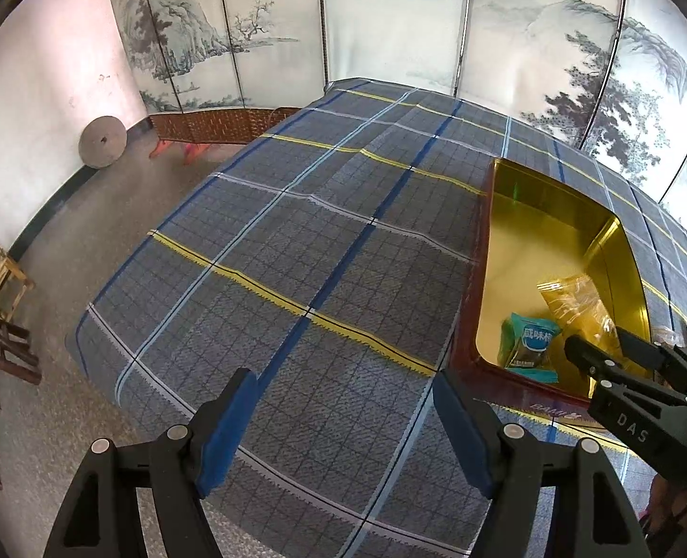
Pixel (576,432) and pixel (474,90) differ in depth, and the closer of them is pixel (576,432).
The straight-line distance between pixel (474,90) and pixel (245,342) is 107.2 cm.
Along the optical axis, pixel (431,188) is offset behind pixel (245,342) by 9.9 cm.
